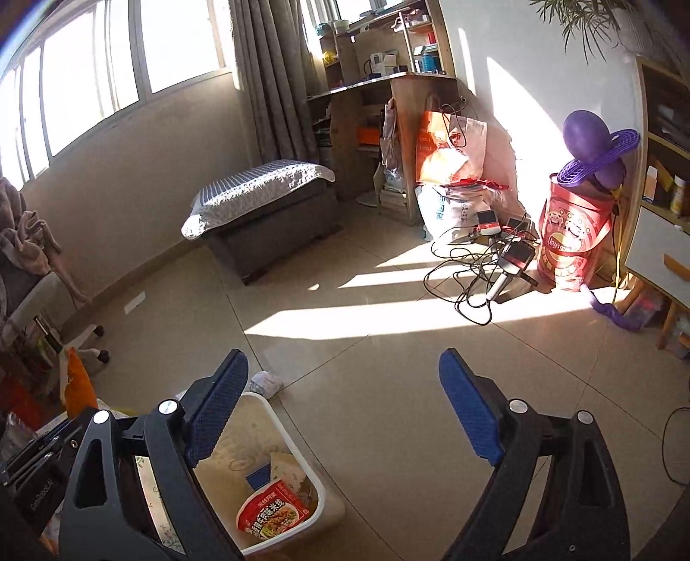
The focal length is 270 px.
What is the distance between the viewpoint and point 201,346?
828mm

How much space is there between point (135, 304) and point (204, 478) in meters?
1.28

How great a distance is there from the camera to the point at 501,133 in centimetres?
83.1

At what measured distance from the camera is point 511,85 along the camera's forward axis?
2.142ft

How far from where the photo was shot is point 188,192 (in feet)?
4.65

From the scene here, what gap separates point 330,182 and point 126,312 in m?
1.32

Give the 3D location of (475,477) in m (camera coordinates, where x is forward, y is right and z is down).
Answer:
(0.375, 0.260, 0.388)

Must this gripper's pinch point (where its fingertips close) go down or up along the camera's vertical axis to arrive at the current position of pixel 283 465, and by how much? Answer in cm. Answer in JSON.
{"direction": "down", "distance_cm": 29.6}

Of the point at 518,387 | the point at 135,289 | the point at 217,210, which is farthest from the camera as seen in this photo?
the point at 135,289

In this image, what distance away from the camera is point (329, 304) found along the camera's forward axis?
0.89 m

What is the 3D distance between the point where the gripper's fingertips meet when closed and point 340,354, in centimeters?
60.2

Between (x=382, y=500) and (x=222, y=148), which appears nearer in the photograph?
(x=382, y=500)

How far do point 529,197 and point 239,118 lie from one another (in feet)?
5.50

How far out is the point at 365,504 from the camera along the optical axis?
385 mm

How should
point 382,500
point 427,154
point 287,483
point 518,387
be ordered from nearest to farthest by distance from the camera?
point 287,483
point 382,500
point 518,387
point 427,154

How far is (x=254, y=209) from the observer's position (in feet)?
3.17

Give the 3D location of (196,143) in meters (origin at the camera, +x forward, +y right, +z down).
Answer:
(1.303, -0.923, -0.864)

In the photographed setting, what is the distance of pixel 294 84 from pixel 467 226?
1.27m

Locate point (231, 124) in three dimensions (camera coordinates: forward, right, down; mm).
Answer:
(1365, -721, -1000)

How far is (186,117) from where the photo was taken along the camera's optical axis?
3.878 ft

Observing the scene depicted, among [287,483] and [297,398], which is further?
[297,398]

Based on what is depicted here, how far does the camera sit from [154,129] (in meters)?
1.10

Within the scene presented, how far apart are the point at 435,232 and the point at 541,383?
2.382 feet

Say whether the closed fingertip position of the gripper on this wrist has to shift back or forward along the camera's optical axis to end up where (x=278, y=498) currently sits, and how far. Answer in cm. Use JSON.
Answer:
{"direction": "forward", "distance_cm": 18.1}

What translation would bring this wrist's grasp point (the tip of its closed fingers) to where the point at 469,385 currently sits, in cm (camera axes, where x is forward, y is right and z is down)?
(-4.6, 4.3, 0.0)

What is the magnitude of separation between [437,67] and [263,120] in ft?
3.26

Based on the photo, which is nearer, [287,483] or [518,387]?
[287,483]
